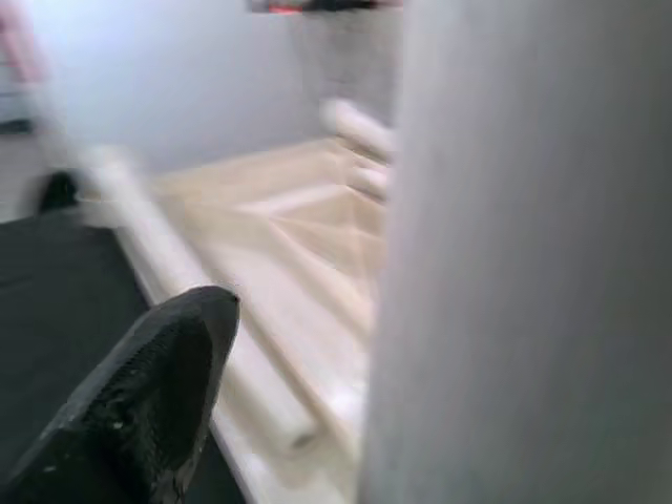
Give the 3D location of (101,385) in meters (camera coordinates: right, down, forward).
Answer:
(-0.036, 0.020, 0.063)

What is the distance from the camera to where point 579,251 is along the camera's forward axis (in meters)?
0.09

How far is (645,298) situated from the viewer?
8.8 cm

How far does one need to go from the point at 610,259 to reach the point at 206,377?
84 millimetres

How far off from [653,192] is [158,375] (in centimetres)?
9.6

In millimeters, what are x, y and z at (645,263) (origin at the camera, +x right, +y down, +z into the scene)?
(61, 2, 87)

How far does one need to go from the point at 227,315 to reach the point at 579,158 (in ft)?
0.27

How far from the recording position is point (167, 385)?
2.67 inches

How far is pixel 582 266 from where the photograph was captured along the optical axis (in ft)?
0.30

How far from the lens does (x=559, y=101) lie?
88mm

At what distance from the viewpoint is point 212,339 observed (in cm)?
8.3

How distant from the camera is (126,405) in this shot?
0.06m

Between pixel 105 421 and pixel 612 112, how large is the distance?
0.10 m

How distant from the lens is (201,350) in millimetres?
79

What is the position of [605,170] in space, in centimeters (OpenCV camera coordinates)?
(5.3, -1.6, 8.6)

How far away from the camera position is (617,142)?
8.3cm
